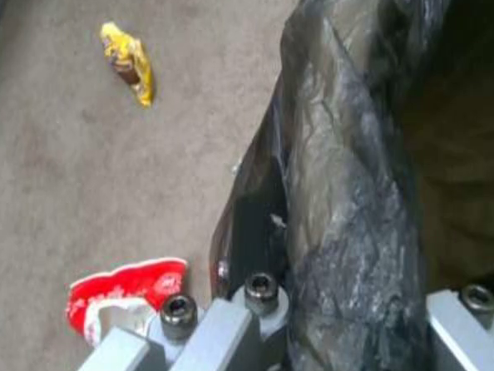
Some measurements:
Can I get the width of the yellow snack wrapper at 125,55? 64 mm, roughly.
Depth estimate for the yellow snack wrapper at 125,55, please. About 813 mm from the camera.
